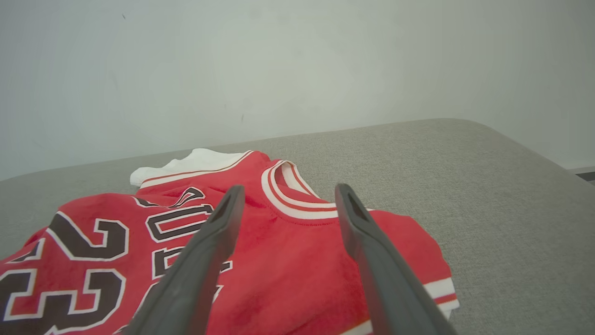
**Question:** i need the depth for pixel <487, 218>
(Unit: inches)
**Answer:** roughly 8.0 in

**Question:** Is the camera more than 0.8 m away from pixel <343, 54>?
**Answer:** nope

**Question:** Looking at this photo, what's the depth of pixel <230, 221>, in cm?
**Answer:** roughly 9.0 cm

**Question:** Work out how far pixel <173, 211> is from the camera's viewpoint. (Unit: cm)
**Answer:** roughly 20.7 cm

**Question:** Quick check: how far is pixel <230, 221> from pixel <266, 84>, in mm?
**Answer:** roughly 492 mm

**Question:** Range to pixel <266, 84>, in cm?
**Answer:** roughly 51.5 cm

